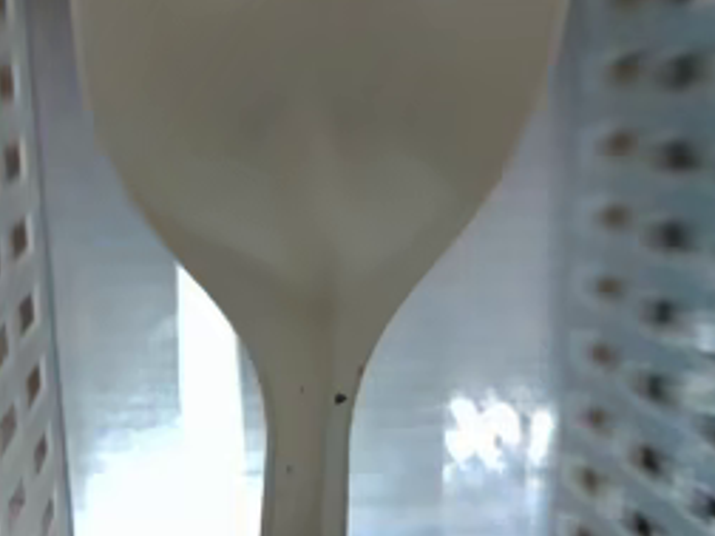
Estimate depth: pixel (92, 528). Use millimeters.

about 187 millimeters

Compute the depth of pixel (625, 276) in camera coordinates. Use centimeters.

about 17.6 centimeters

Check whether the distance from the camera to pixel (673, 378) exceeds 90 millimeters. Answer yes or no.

yes

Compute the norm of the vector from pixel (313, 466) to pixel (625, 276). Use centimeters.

about 10.2 centimeters

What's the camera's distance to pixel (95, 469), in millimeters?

about 184 millimeters

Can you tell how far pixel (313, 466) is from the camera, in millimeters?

about 92 millimeters

